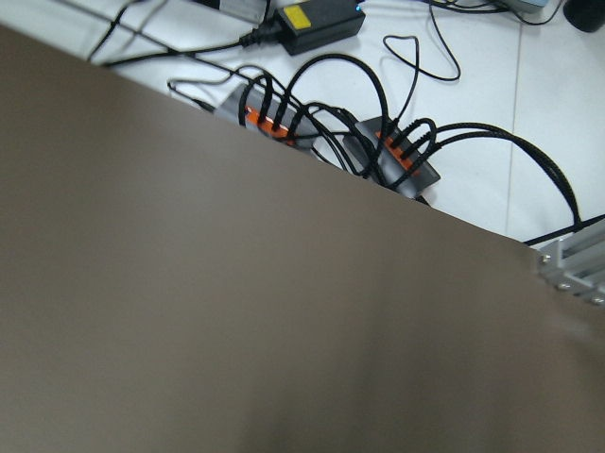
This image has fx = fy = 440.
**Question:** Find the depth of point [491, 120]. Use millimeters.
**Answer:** It's 555 millimeters away.

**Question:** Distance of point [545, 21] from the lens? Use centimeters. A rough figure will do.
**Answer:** Roughly 68 centimeters.

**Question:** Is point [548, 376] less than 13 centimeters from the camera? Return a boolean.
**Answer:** False

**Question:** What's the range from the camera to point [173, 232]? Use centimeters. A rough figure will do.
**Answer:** Approximately 25 centimeters.

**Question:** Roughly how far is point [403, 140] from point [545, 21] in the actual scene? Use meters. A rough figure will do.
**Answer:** The distance is about 0.44 meters.

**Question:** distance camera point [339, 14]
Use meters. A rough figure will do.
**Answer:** 0.47 meters.

